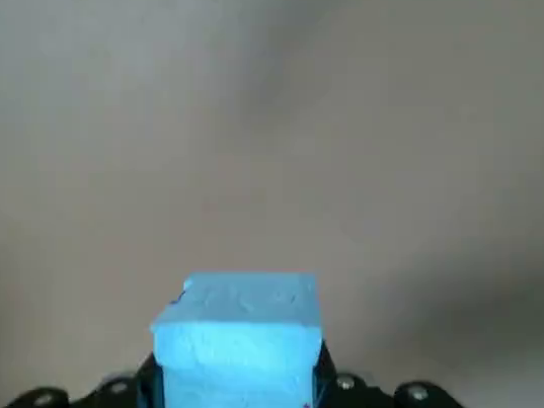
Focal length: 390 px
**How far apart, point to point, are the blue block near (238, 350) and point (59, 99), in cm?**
31.7

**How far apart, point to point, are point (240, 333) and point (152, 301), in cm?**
28.2

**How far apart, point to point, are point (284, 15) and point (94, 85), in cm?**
17.0

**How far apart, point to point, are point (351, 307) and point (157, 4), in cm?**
28.9

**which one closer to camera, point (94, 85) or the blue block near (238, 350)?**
blue block near (238, 350)

